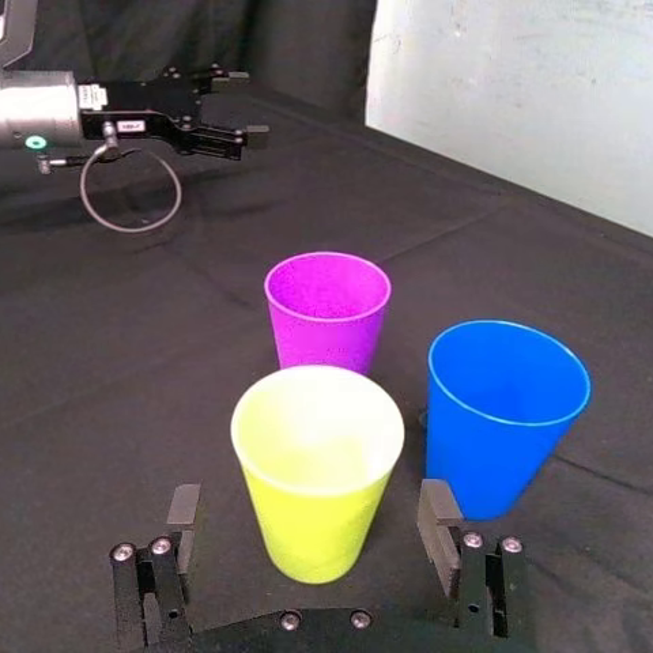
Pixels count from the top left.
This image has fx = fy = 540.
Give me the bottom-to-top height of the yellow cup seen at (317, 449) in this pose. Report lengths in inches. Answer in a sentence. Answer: As it sits, the yellow cup seen at (317, 449) is 3.3in tall.
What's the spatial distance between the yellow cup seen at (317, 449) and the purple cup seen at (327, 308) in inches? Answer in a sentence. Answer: distance from the yellow cup seen at (317, 449) to the purple cup seen at (327, 308) is roughly 4.2in
